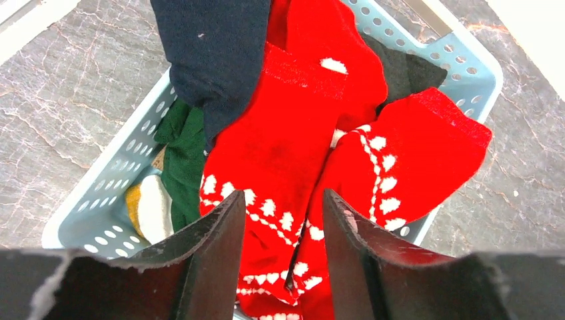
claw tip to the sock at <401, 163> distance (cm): 9.8
